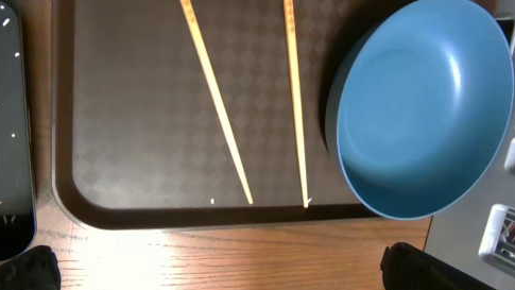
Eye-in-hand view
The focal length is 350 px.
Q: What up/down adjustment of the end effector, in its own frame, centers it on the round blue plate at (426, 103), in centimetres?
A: The gripper's vertical error to the round blue plate at (426, 103), expressed in its own frame, is 5.1 cm down.
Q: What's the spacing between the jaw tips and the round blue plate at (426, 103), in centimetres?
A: Distance from the claw tips to the round blue plate is estimated at 35.0 cm.
